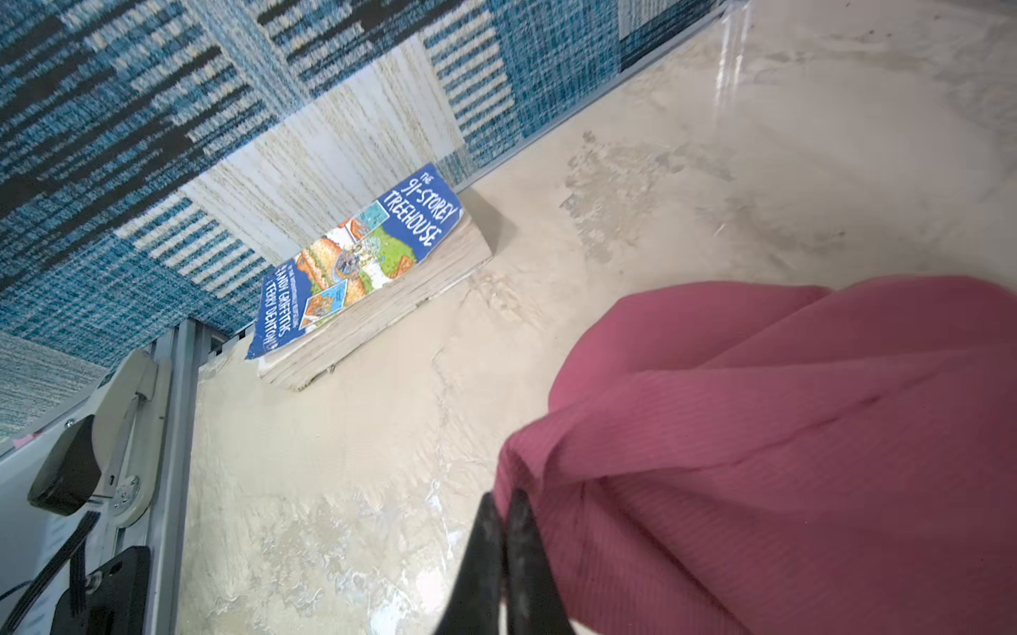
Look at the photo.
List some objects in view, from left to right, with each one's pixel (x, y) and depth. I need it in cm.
blue patterned rug: [158, 158], 30.3 cm
blue paperback book: [368, 252], 30.7 cm

